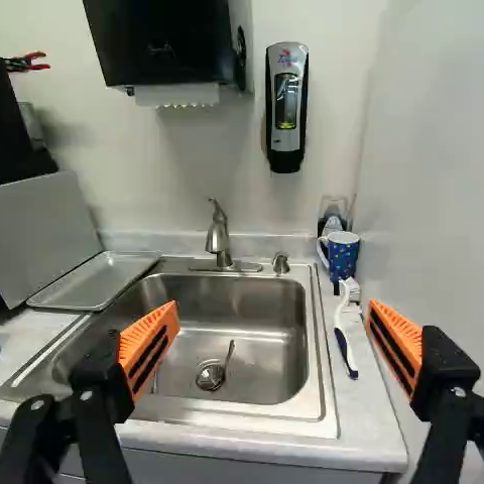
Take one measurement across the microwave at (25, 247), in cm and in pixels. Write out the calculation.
True span ≈ 29.1 cm
Edge pixels: (0, 184), (42, 288)
Apparent span = √((42 − 0)² + (288 − 184)²) = 112 px
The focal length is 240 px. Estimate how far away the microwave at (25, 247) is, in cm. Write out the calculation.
Distance from the camera = focal length × true span ÷ apparent span = 240 × 29.1 ÷ 112 = 62.4 cm
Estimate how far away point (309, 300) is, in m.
0.661
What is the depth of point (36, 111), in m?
0.756
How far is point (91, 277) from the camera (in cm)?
78.4
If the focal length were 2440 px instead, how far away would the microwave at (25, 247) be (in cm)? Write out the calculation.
Distance from the camera = focal length × true span ÷ apparent span = 2440 × 29.1 ÷ 112 = 634.0 cm
